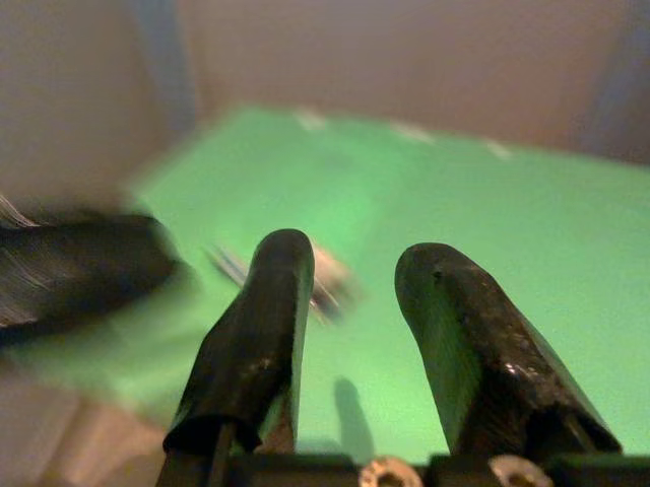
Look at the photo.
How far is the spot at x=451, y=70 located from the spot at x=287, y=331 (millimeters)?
898 millimeters.
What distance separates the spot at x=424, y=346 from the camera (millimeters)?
86 millimeters.
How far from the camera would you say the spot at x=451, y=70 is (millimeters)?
841 millimeters.
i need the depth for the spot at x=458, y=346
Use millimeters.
68 millimeters.
